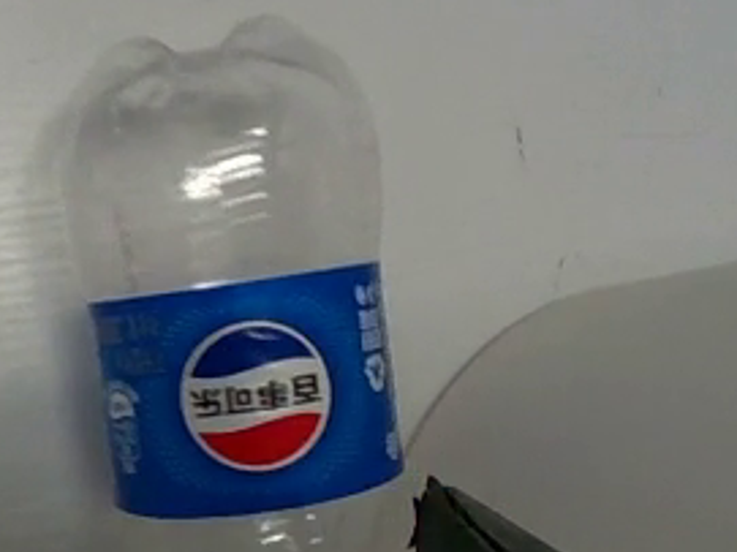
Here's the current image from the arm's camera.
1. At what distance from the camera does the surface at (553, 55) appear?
approximately 29.1 cm
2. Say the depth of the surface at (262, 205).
approximately 25.1 cm
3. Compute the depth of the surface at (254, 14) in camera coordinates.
approximately 25.4 cm
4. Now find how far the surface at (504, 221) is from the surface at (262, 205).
approximately 6.5 cm
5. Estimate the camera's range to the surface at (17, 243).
approximately 22.4 cm
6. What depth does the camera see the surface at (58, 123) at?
approximately 23.0 cm
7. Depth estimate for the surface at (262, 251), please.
approximately 25.0 cm
